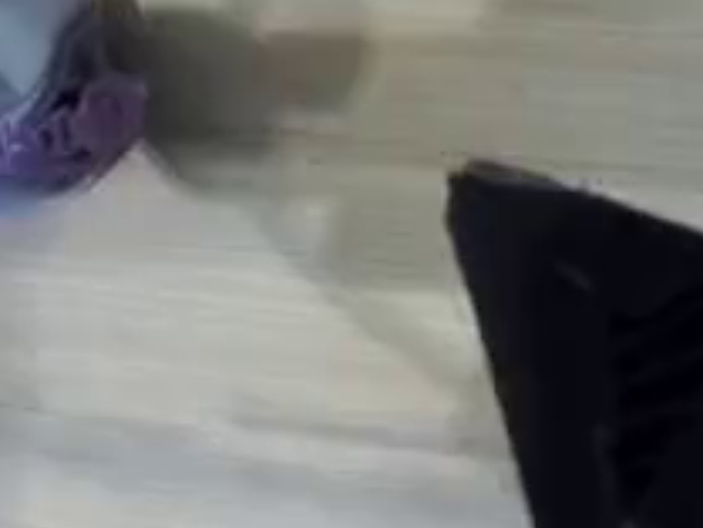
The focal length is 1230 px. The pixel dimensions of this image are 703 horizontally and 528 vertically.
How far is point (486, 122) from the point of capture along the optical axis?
0.361 m

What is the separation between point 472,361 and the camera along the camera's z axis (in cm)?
38.3

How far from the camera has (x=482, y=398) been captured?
1.268ft

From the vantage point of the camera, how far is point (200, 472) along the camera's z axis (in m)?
0.400

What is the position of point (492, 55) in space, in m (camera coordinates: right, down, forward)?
(0.039, -0.060, 0.355)

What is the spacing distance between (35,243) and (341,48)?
0.375 ft

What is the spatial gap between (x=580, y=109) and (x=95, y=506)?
0.650 feet

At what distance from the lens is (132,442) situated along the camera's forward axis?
39.9 centimetres

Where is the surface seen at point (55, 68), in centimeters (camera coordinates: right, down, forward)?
(-7.4, -4.9, 30.1)

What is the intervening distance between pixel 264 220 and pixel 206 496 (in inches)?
3.70

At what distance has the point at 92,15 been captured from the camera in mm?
317

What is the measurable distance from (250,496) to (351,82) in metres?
0.137

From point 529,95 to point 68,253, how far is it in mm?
147

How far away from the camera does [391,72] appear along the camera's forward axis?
35.8cm

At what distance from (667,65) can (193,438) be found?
18.1cm

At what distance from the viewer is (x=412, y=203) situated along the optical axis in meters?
0.370

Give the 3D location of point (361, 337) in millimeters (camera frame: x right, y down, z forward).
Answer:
(2, 22, 383)

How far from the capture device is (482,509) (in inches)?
15.63
